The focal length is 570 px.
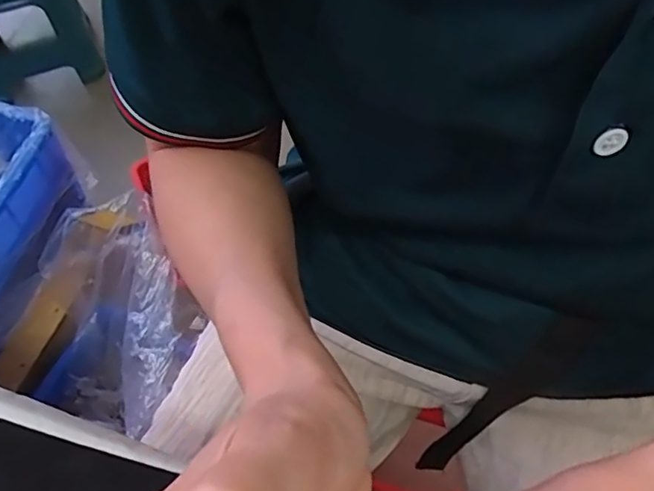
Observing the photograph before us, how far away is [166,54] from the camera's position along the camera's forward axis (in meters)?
0.254

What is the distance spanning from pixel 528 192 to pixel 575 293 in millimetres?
98

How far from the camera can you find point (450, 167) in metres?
0.236

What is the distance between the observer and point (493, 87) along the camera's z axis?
0.193 m

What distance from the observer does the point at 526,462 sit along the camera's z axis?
44.4 centimetres

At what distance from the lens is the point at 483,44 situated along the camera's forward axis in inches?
7.22

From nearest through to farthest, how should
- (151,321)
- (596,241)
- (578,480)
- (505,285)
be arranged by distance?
(578,480) → (596,241) → (505,285) → (151,321)

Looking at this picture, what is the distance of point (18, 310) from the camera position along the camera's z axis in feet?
2.824

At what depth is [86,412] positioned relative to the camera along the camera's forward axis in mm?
879

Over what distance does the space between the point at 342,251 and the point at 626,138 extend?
18.9 centimetres

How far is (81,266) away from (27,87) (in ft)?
1.978

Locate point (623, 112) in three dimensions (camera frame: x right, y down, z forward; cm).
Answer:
(9.0, -4.1, 18.0)

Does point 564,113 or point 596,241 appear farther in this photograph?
point 596,241

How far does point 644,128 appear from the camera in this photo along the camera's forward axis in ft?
0.605

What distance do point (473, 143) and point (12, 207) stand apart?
80.0 centimetres

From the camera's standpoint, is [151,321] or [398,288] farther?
[151,321]

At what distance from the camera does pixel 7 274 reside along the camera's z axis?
83.7cm

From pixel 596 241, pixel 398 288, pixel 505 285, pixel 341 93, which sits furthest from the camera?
pixel 398 288

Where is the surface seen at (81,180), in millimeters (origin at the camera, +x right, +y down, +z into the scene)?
(-441, -116, 986)

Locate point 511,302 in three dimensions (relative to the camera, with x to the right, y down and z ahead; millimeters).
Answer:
(103, 32, 329)

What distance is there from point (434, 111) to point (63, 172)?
2.819 ft

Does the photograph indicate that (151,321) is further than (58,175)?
No
